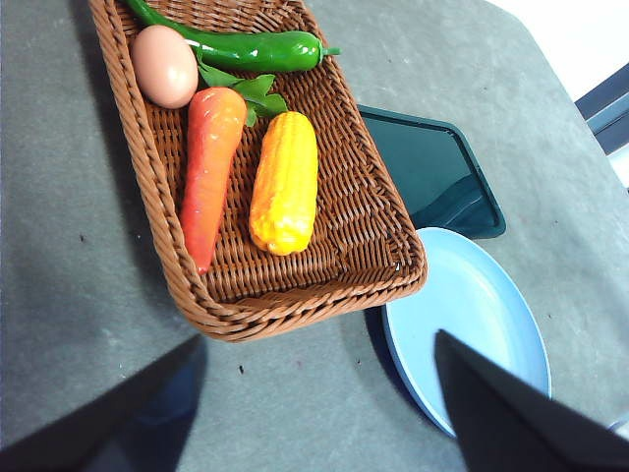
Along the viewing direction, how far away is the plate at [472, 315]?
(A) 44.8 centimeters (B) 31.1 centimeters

A

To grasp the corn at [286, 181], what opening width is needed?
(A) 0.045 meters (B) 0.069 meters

A

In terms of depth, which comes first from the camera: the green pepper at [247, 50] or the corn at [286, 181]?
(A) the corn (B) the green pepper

A

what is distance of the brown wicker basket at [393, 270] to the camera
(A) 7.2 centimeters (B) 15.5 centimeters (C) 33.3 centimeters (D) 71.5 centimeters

C

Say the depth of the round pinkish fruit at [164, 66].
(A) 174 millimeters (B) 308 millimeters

B

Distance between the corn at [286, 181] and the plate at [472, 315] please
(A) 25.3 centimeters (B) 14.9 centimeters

A

